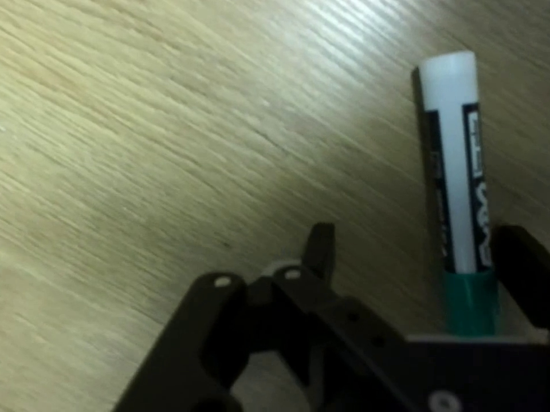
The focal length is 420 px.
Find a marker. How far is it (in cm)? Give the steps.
Pixel: (447, 72)
Edges: (436, 196), (486, 192)
Apparent size = √((486 − 436)² + (196 − 192)²) = 50 px
True size ≈ 1.7 cm
Distance from the camera = focal length × true size / apparent size = 420 × 1.7 / 50 = 14.3 cm
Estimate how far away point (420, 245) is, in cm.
17.1
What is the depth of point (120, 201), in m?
0.165
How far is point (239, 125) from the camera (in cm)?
16.1
